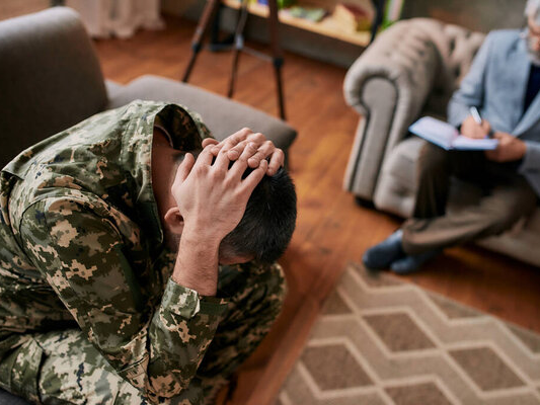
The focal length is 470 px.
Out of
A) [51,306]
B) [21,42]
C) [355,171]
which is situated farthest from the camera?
[355,171]

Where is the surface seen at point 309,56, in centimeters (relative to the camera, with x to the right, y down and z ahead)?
(29, -107, 345)

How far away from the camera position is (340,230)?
2.05 metres

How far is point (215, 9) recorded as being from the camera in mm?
2238

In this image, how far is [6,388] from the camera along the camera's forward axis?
1017mm

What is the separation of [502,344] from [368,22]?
6.59 feet

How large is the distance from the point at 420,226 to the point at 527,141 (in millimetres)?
489

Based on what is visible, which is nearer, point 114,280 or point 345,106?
point 114,280

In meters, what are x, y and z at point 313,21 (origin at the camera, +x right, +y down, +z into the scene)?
(0.27, -1.10, 2.87)

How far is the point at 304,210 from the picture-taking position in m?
2.13

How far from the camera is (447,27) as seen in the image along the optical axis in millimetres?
2141

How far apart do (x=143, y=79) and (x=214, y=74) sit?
145cm

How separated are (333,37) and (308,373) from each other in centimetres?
250

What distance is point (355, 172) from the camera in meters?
2.07

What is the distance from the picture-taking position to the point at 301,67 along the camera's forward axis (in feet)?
10.9

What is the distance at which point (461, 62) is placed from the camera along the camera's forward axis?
2071 mm

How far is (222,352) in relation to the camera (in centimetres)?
120

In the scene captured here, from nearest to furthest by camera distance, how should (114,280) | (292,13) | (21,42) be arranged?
(114,280)
(21,42)
(292,13)

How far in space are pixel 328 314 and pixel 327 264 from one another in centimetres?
25

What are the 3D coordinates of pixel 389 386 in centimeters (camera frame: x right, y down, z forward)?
(38, 59, 150)

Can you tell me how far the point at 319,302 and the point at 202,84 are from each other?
1.71 metres

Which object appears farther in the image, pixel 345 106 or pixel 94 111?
pixel 345 106
